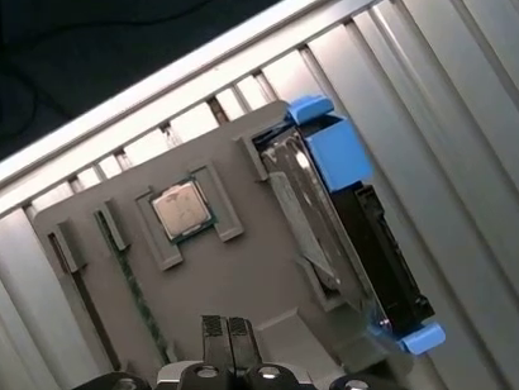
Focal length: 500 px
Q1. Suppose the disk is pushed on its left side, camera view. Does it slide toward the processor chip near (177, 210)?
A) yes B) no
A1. B

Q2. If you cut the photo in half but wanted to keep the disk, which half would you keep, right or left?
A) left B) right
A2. B

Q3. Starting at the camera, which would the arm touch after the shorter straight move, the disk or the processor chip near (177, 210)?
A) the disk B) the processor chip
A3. A

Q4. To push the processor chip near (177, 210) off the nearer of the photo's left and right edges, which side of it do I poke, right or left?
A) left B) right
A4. B

